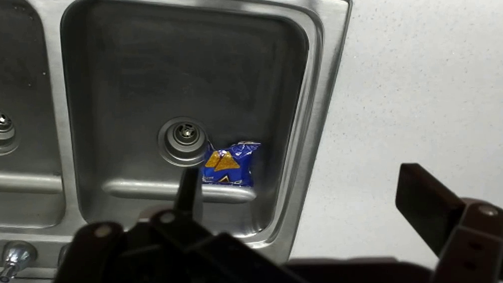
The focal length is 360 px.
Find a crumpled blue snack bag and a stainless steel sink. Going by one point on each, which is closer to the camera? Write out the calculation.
Crumpled blue snack bag: pixel (235, 170), depth ≈ 71.2 cm
Stainless steel sink: pixel (52, 32), depth ≈ 50.7 cm
Comparison: 50.7 < 71.2
Closer: stainless steel sink
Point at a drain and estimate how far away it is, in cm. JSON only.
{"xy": [182, 141], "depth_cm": 79.0}
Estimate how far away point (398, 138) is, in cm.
62.2
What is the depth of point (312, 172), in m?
0.649
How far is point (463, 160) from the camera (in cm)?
65.2
